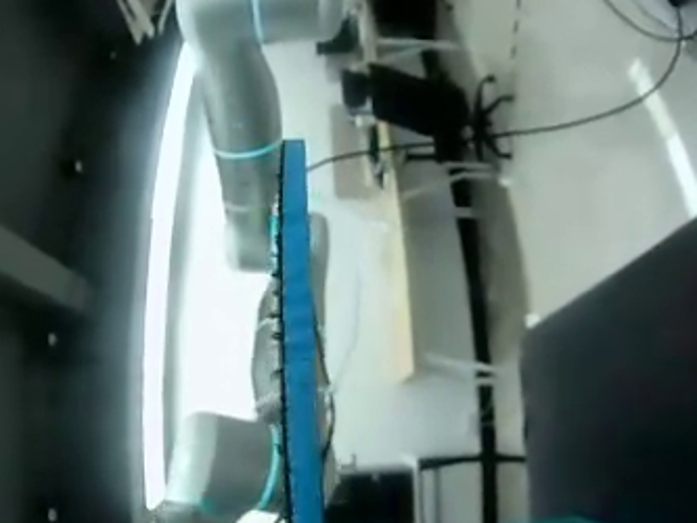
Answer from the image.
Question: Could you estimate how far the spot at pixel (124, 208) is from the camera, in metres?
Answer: 3.30 metres

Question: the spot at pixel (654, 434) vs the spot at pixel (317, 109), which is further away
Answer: The spot at pixel (317, 109)

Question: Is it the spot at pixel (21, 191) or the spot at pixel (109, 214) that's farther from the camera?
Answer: The spot at pixel (109, 214)

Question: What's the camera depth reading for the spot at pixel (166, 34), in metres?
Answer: 4.03 metres

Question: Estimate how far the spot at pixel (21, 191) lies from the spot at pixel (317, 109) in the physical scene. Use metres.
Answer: 2.59 metres

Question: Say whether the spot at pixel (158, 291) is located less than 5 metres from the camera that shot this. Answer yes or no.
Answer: Yes

